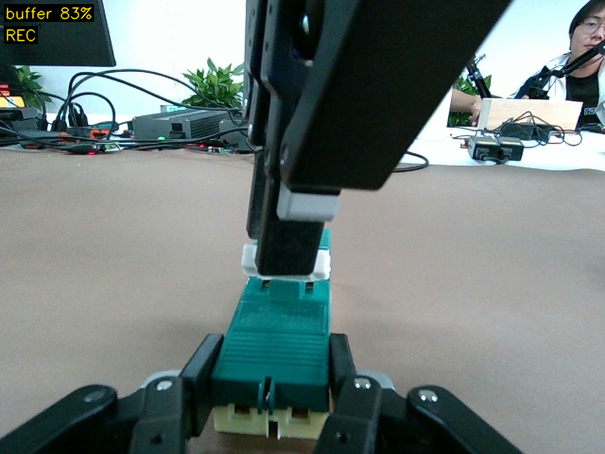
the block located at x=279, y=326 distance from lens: 155 millimeters
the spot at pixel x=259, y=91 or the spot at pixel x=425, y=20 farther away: The spot at pixel x=259, y=91
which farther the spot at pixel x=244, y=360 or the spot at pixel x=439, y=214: The spot at pixel x=439, y=214
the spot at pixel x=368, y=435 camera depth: 85 millimeters
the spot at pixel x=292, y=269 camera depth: 156 millimeters
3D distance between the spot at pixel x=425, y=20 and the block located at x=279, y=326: 121 millimeters
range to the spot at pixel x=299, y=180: 114 millimeters
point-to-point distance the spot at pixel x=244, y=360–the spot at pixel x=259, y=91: 105 millimeters
